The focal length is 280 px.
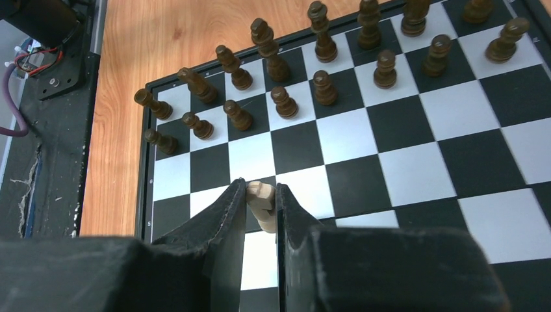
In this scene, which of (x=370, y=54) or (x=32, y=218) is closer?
(x=370, y=54)

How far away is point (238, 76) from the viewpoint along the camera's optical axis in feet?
0.74

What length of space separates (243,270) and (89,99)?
1.111ft

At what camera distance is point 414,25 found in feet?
0.64

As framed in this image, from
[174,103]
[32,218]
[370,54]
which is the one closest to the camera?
[370,54]

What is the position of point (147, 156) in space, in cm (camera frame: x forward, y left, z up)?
(24.5, 11.0, -0.2)

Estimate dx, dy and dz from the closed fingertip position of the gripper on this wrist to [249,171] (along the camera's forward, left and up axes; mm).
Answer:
(60, 12, 5)

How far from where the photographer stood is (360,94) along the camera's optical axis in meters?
0.20

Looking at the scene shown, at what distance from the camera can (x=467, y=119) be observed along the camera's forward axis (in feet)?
0.57

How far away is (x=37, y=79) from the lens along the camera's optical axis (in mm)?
376

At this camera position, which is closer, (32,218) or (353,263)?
(353,263)

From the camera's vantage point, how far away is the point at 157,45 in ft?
1.07

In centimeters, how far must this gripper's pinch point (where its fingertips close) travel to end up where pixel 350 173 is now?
6.8

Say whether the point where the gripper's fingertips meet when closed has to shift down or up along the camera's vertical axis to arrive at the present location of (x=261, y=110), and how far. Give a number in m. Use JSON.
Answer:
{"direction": "up", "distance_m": 0.053}

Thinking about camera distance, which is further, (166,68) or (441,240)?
(166,68)

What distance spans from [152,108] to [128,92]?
97 millimetres

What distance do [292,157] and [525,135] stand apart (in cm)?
14.0

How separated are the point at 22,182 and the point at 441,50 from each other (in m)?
0.43

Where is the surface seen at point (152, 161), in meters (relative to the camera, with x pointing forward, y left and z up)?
(0.243, 0.105, -0.006)

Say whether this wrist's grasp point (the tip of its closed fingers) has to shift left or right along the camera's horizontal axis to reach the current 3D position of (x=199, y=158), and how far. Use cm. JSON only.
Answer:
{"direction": "left", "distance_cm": 5.4}

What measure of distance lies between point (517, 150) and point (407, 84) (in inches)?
2.94

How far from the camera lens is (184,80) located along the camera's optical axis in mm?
218

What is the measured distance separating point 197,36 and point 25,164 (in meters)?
0.25

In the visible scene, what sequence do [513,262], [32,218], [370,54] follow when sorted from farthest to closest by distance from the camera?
[32,218]
[370,54]
[513,262]

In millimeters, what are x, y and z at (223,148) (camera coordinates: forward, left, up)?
(223, 39, 5)

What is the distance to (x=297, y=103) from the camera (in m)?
0.21

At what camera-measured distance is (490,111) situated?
0.17 m
